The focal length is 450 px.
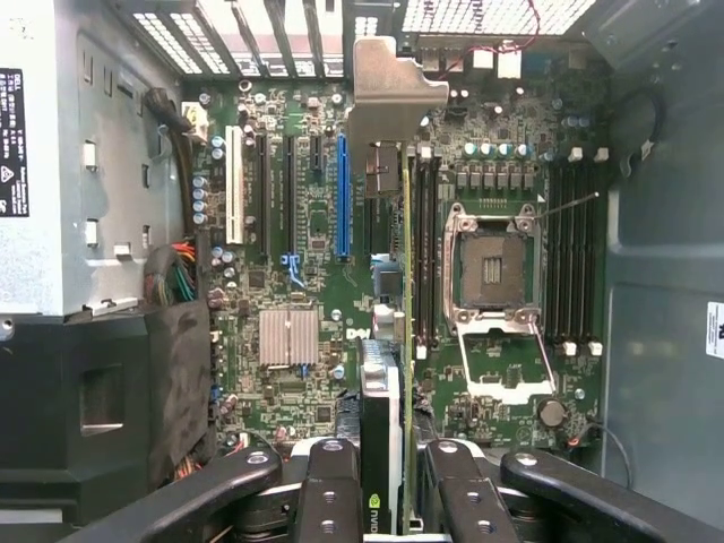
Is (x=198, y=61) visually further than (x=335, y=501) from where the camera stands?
Yes

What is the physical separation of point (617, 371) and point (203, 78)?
382 millimetres

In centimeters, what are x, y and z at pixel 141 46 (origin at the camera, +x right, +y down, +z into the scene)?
(-13.5, -14.2, 27.1)

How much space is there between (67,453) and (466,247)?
0.279m

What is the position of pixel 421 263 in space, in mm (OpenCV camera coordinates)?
(46, -11, 343)

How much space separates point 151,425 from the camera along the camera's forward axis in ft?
0.770

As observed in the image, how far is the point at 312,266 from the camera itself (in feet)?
1.127

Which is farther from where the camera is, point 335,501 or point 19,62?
point 19,62

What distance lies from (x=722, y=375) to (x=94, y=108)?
1.187 ft

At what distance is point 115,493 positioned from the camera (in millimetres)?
222

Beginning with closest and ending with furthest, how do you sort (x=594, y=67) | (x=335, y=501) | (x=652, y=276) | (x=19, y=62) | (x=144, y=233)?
(x=335, y=501)
(x=19, y=62)
(x=144, y=233)
(x=652, y=276)
(x=594, y=67)

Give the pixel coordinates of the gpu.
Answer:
(382,453)

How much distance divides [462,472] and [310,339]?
25.4cm

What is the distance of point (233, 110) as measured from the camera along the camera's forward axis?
33.7cm

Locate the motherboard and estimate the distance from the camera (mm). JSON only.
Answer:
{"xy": [475, 391], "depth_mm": 305}

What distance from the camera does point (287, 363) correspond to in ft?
1.118

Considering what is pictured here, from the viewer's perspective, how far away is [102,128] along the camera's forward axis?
0.759ft

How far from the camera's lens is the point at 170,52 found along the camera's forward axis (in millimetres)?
288

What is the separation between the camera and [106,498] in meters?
0.219
